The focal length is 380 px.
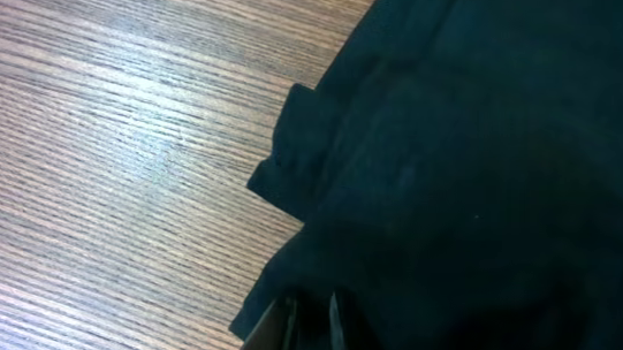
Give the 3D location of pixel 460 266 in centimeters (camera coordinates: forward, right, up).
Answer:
(12.9, 5.1, -3.2)

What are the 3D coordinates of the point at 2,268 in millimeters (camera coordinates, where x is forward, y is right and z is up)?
(125, -103, -31)

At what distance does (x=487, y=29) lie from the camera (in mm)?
130

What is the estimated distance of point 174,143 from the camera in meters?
0.129

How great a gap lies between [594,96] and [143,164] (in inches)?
6.34

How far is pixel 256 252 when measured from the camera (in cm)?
12.8

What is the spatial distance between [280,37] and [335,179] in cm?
5.4

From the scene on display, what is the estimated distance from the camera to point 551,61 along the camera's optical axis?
0.130 meters

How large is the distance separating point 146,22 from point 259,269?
3.72 inches

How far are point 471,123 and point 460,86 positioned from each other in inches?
0.53

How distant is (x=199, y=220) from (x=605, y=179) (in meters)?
0.144

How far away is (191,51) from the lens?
5.13 inches

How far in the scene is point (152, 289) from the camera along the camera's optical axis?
12.7cm

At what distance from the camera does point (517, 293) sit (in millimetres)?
127

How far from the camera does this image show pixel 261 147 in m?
0.130

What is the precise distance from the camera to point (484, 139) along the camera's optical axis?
13.0 centimetres

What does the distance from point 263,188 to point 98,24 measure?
0.081m

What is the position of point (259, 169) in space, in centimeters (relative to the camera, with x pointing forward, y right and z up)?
(12.9, -1.8, 0.2)
